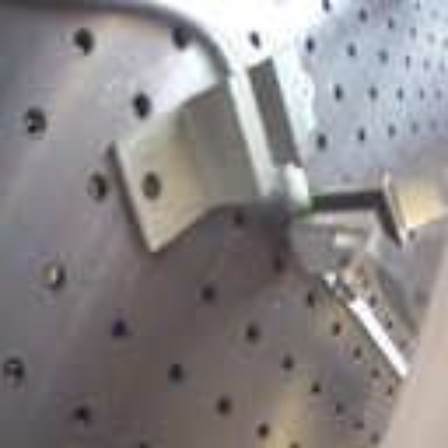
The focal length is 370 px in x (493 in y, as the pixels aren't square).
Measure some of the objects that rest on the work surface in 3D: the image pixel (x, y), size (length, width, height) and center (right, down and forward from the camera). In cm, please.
1. metal angle bracket: [232, 141]; [8.4, 3.8, 2.8]; [1.0, -2.0, 12.0] cm

